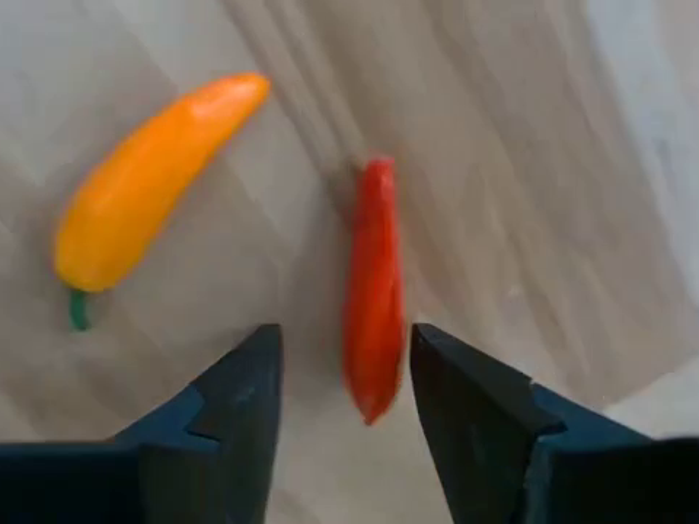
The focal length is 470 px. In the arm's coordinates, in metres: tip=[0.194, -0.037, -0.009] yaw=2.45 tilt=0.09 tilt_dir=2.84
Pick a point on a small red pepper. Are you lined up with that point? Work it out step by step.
Small red pepper: pixel (373, 284)
Spot straight below the gripper: (355, 343)
Error right in the picture ~ 0.002 m
Error up in the picture ~ 0.018 m
Picture right, in the arm's axes = (cos(yaw), sin(yaw)) = (cos(2.45), sin(2.45)) = (-0.770, 0.638)
Picture up, in the arm's axes = (-sin(yaw), cos(yaw)) = (-0.638, -0.770)
Move = error right * picture right + error up * picture up = 0.002 * (-0.770, 0.638) + 0.018 * (-0.638, -0.770) = (-0.013, -0.013) m
New position = tip + move = (0.194, -0.037) + (-0.013, -0.013) = (0.181, -0.050) m
Distance to move = sqrt((-0.013)**2 + (-0.013)**2) = 0.018 m
Lined up (within 0.02 m)? 0.018 < 0.02, so yes
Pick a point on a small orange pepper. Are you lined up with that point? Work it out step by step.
Small orange pepper: pixel (153, 179)
Spot straight below the gripper: (355, 343)
Error right in the picture ~ -0.040 m
Error up in the picture ~ 0.039 m
Picture right, in the arm's axes = (cos(yaw), sin(yaw)) = (cos(2.45), sin(2.45)) = (-0.770, 0.638)
Picture up, in the arm's axes = (-sin(yaw), cos(yaw)) = (-0.638, -0.770)
Move = error right * picture right + error up * picture up = -0.040 * (-0.770, 0.638) + 0.039 * (-0.638, -0.770) = (0.006, -0.056) m
New position = tip + move = (0.194, -0.037) + (0.006, -0.056) = (0.200, -0.093) m
Distance to move = sqrt(0.006**2 + (-0.056)**2) = 0.056 m
Lined up (within 0.02 m)? 0.056 >= 0.02, so no
